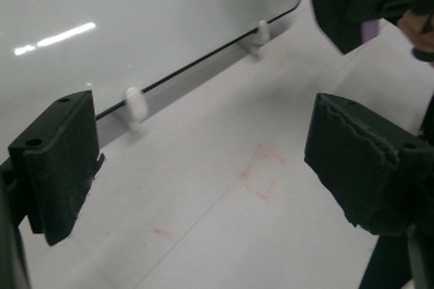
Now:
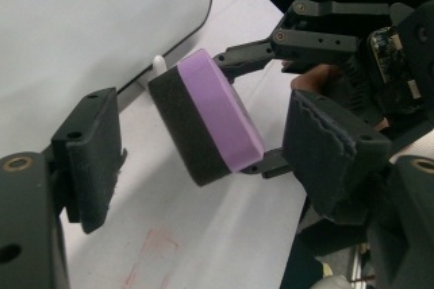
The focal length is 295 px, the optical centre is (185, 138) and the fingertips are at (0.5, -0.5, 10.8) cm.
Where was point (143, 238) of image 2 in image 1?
[255, 148]
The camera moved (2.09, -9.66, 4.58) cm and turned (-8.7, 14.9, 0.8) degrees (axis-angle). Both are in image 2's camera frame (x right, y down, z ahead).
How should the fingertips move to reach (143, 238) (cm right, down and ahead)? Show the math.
In image 1: (255, 148)
Lens distortion: small
With the camera's turn undone = (255, 148) rotated by (8.7, -14.9, -0.8) degrees = (177, 103)
Shift in y = 103 - 238 = -135 px
Pixels from centre = 103 - 138 = -35 px
Depth = (focal length * move down - pixels from centre * move ahead) / shift = (295 * (-9.66) - (-35) * 4.58) / (-135) = (-2849.7 - (-160.3)) / (-135) = -2689.4 / (-135) = 19.9 cm
Right of the camera = (x - centre x) * depth / focal length = (143 - 185) * 19.9 / 295 = -2.8 cm
Down from the camera = (y - centre y) * depth / focal length = (238 - 138) * 19.9 / 295 = 6.7 cm
Offset = (right, down, depth) - fingertips = (-2.8, 6.7, 19.9) - (0.5, -0.5, 10.8) = (-3.3, 7.2, 9.1) cm
Would the fingertips close on that exact spot? no
